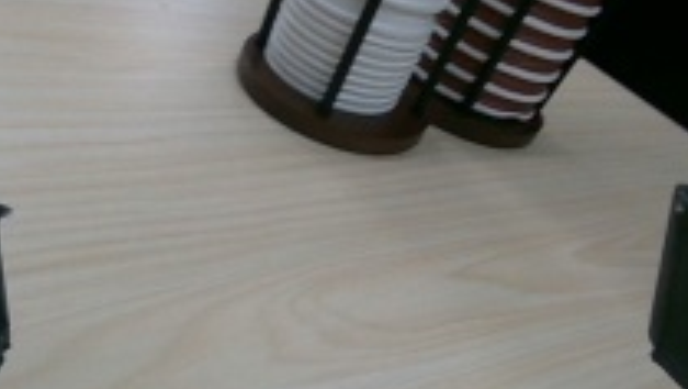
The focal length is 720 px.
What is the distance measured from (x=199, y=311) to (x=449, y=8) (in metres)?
0.246

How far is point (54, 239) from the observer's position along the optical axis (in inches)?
8.75

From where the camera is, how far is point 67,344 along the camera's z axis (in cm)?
19.4

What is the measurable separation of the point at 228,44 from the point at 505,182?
0.551 feet

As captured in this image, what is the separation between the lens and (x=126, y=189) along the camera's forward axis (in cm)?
25.7

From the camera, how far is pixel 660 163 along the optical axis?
50.7 cm

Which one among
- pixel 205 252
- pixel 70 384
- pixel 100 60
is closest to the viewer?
pixel 70 384

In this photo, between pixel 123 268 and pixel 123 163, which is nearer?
pixel 123 268

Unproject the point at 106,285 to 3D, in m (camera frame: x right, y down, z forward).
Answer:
(-0.074, 0.028, 0.217)

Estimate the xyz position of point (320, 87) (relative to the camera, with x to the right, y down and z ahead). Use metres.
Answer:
(-0.012, -0.052, 0.342)

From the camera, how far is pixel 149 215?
251mm

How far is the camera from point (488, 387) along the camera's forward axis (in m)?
0.255

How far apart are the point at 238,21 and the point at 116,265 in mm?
235

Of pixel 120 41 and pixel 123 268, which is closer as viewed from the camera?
pixel 123 268

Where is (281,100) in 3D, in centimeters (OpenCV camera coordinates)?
(-3.1, -4.5, 34.0)

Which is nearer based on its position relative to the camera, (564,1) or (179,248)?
(179,248)

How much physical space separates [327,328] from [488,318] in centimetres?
7.5

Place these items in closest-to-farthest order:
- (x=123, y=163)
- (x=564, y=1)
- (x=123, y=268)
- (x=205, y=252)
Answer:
1. (x=123, y=268)
2. (x=205, y=252)
3. (x=123, y=163)
4. (x=564, y=1)

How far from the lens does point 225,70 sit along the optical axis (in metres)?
0.364

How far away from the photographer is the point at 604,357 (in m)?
0.297

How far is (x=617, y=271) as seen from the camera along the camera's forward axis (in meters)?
0.358

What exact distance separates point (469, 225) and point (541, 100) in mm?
128

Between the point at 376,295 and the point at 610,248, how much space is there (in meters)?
0.161
